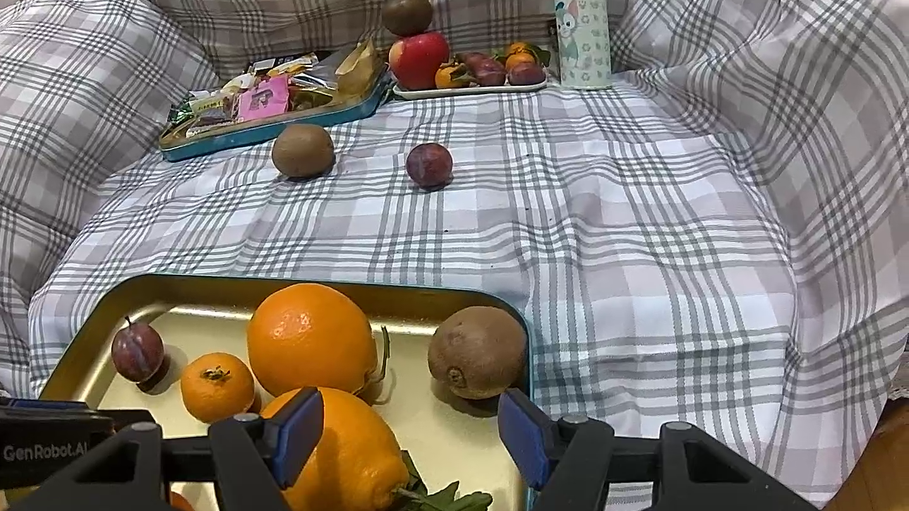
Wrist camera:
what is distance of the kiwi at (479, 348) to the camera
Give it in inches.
Approximately 9.4 in
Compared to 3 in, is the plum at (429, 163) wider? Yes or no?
No
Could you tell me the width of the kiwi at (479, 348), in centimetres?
Approximately 5.1 cm
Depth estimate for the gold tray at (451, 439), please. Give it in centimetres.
Approximately 23.7 cm
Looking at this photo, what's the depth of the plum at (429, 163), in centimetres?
Approximately 36.3 cm
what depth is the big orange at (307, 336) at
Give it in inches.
Approximately 9.3 in
